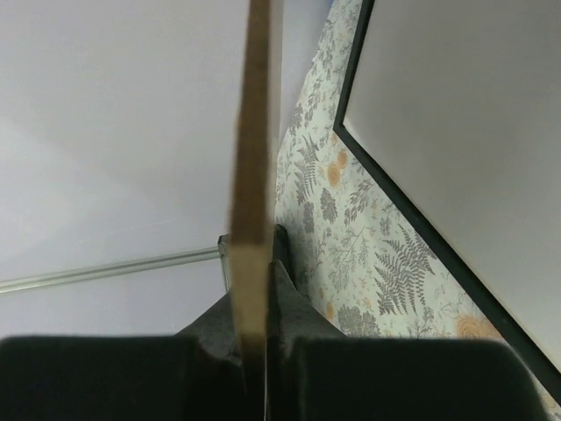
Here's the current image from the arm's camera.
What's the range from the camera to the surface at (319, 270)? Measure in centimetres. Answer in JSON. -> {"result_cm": 71.4}
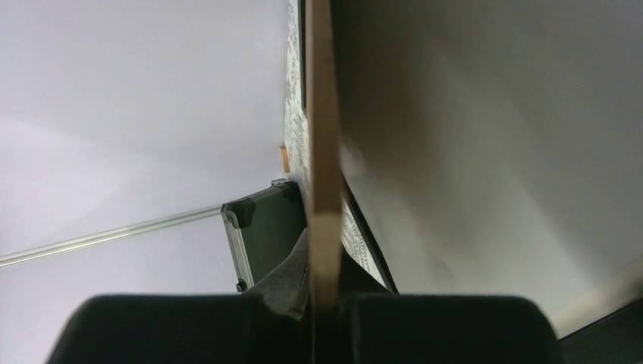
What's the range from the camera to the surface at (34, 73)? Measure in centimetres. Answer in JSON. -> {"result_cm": 48.9}
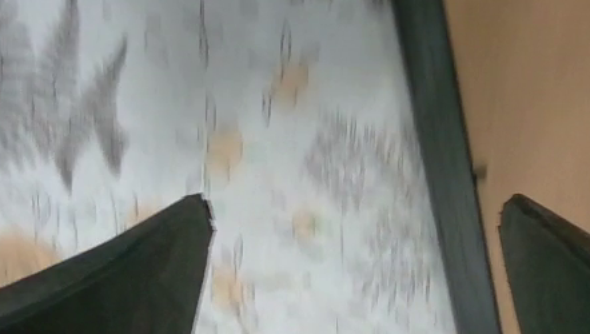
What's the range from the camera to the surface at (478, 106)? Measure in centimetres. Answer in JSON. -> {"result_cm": 20.2}
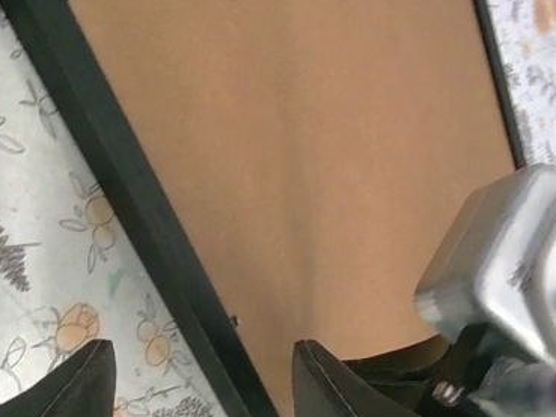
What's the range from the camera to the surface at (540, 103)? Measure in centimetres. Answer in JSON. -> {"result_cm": 58.4}
